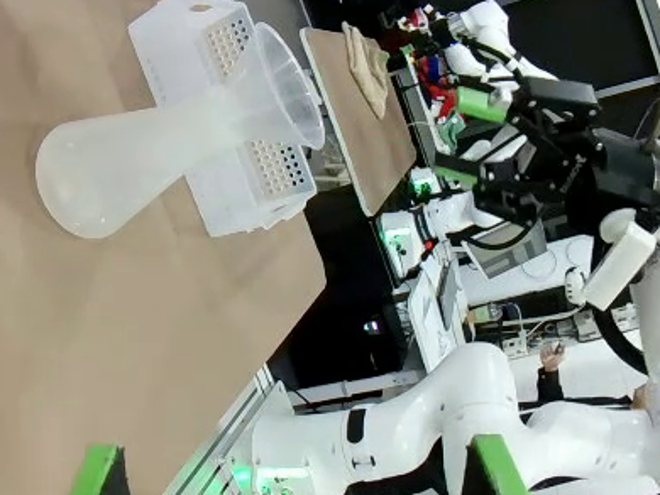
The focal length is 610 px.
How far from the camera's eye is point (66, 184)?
0.456 m

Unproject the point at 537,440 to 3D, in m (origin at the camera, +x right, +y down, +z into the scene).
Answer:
(0.269, 0.244, 0.730)

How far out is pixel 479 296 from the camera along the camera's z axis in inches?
121.28

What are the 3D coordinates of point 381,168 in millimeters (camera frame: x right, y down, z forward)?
(182, -280, 2138)

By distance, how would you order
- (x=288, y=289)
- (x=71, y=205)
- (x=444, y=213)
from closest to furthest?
(x=71, y=205) < (x=288, y=289) < (x=444, y=213)

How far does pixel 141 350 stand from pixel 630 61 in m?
4.788

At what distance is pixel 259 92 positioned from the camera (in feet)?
1.412

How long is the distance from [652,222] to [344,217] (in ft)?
5.662

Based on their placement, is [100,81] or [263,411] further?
[263,411]

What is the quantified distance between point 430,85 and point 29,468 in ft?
12.703

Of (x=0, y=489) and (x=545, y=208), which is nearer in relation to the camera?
(x=0, y=489)

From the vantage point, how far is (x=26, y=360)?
39.9 cm

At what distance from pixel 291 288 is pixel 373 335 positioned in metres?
1.982

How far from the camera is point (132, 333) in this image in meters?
0.521

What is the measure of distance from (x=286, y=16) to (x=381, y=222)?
2.870 m

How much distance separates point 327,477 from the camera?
2.760 ft

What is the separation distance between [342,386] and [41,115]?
5.841 feet

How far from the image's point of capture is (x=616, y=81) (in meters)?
4.356

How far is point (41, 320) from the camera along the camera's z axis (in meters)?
0.424

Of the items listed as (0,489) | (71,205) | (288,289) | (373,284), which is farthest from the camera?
(373,284)

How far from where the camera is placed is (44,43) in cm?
50.4

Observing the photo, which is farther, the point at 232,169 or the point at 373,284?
the point at 373,284

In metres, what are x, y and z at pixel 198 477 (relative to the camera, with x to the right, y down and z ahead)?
(-0.173, 0.305, 0.760)
